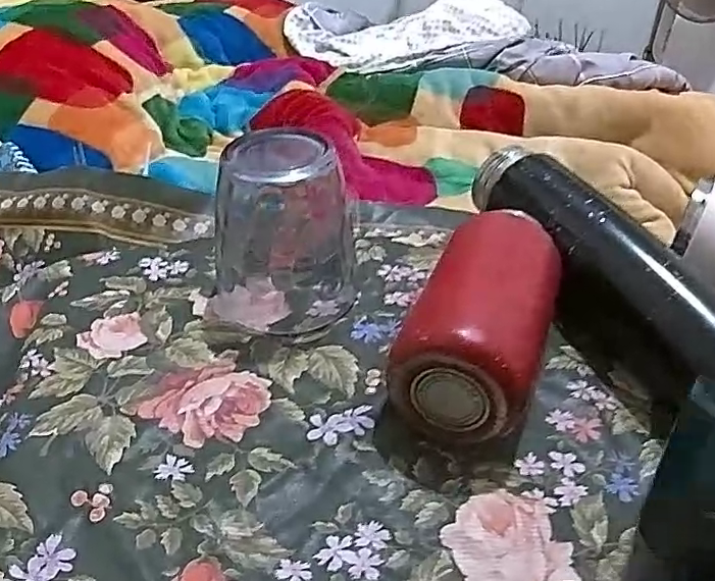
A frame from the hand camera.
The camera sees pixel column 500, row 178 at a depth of 0.355 meters.
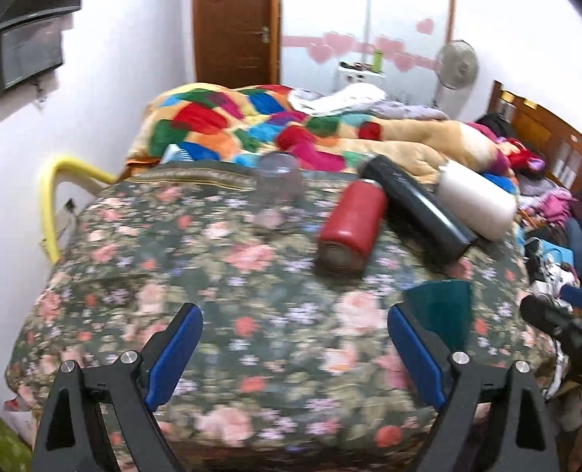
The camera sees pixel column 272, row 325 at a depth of 0.232 meters.
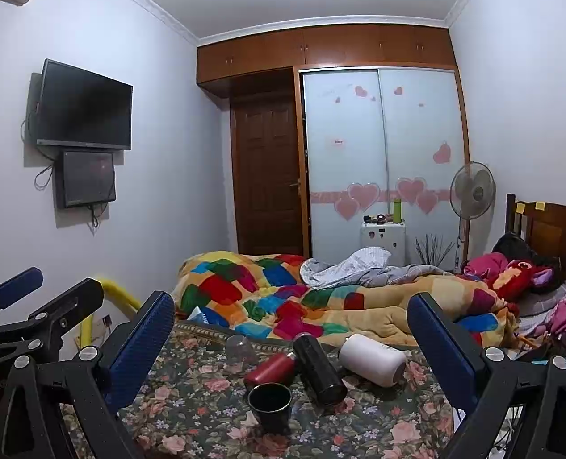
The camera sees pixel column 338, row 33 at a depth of 2.058 meters.
